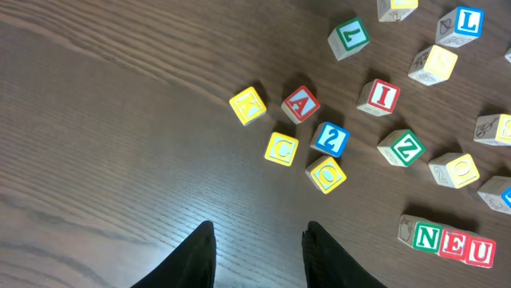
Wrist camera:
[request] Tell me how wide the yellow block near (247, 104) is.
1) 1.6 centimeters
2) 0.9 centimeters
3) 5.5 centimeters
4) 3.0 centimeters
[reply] 4) 3.0 centimeters
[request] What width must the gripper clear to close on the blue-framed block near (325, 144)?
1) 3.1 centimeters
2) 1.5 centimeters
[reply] 1) 3.1 centimeters
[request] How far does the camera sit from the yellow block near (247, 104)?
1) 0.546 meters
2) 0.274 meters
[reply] 2) 0.274 meters
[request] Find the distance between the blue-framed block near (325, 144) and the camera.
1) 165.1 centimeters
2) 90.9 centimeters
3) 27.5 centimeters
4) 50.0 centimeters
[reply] 3) 27.5 centimeters
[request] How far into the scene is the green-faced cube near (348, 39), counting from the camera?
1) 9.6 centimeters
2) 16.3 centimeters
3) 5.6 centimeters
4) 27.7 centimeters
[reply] 4) 27.7 centimeters
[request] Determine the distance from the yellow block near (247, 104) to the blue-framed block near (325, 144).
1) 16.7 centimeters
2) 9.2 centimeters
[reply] 2) 9.2 centimeters
